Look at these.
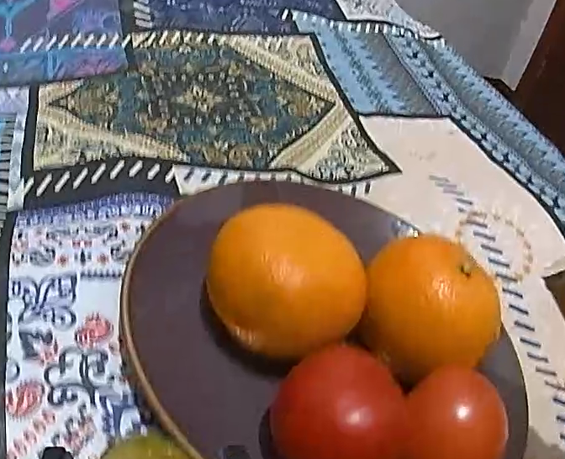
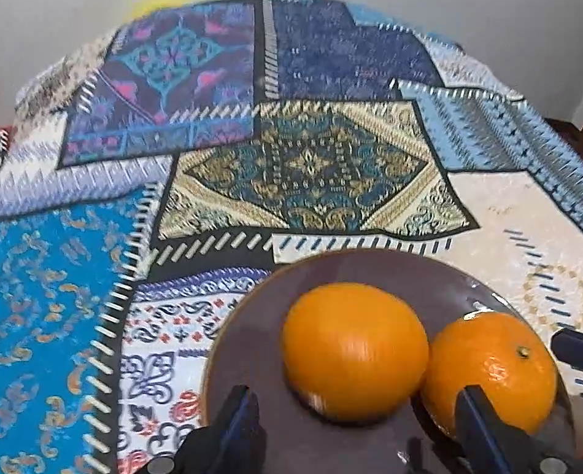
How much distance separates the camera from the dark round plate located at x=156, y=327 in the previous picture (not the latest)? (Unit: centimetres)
19

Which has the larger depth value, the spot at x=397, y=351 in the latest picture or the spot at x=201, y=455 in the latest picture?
spot at x=397, y=351 in the latest picture

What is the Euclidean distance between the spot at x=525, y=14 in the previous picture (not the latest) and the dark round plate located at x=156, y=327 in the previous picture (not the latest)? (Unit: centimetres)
237

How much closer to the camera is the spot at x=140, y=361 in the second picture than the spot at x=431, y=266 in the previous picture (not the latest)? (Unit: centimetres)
3

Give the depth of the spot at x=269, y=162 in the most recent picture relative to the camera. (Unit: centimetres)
32

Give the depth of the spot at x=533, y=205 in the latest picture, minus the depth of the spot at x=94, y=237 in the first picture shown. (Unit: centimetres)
6

